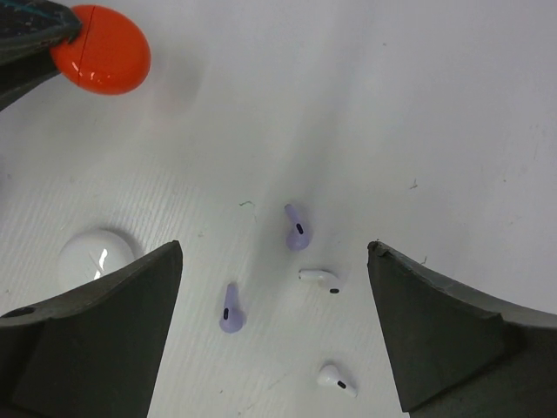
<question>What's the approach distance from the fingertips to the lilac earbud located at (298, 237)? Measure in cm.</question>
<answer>5.3</answer>
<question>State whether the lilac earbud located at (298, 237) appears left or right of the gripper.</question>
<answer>right</answer>
